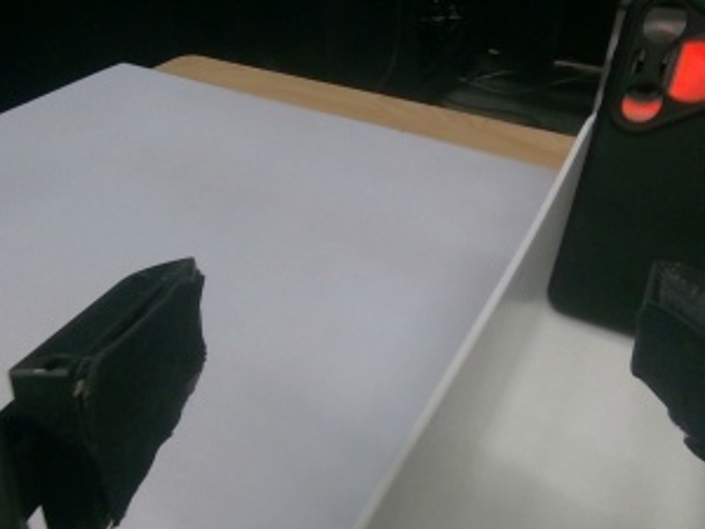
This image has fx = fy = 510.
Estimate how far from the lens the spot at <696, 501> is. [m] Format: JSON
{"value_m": 0.202}
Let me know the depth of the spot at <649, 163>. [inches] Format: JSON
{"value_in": 9.4}
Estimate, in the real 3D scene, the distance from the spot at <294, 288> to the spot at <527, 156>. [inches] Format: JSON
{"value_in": 10.1}
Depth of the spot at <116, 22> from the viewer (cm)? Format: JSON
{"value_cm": 130.4}
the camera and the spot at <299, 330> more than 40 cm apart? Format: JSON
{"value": false}
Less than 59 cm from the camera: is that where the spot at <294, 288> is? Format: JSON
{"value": true}
